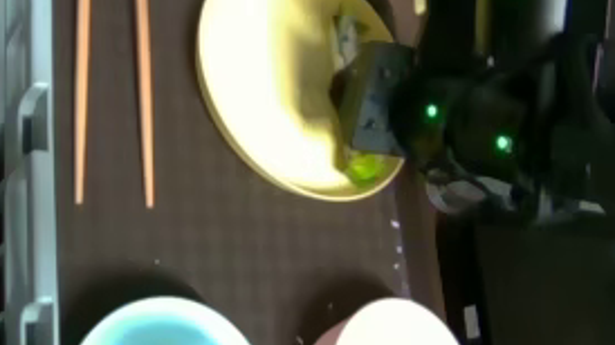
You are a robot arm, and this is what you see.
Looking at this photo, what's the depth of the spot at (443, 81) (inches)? 17.1 in
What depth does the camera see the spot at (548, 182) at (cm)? 36.8 cm
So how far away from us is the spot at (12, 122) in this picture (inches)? 12.7 in
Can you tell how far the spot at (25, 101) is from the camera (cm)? 31.3 cm
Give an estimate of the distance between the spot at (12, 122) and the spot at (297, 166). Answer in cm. 22.7 cm
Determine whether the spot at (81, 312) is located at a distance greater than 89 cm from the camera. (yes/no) no
